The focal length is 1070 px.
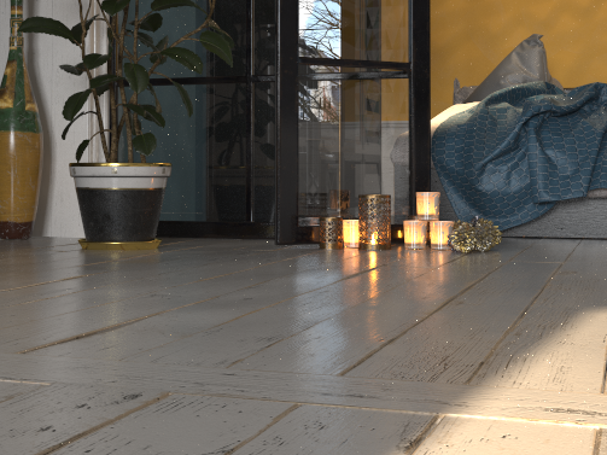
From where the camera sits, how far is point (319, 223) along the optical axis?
370 cm

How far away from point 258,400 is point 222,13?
3.20 m

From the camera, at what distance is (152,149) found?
361 cm

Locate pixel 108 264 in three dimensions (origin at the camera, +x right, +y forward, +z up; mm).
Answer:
(-557, 3031, -106)

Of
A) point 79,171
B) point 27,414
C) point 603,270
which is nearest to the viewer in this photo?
point 27,414

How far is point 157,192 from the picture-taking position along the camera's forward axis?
143 inches

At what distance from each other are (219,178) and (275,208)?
1.99 feet

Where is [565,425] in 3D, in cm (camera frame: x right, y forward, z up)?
(27, 113, -20)

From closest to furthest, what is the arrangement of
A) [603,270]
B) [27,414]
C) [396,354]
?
[27,414]
[396,354]
[603,270]

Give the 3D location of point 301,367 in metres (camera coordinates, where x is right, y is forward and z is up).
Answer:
(0.00, 1.43, -0.18)

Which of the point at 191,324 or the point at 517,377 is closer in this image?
the point at 517,377

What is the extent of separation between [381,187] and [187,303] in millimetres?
1894

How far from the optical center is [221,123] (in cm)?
426

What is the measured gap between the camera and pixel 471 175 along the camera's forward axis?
4.33 metres

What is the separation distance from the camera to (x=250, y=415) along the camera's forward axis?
115 cm

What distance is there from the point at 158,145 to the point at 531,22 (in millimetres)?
3047

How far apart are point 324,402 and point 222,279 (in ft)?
4.67

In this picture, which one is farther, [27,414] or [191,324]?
[191,324]

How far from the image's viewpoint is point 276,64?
370 centimetres

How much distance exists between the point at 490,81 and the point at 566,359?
14.1 feet

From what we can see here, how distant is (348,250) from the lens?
12.0 ft

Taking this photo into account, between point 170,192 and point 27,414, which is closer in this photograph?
point 27,414

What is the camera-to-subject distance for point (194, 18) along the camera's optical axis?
168 inches
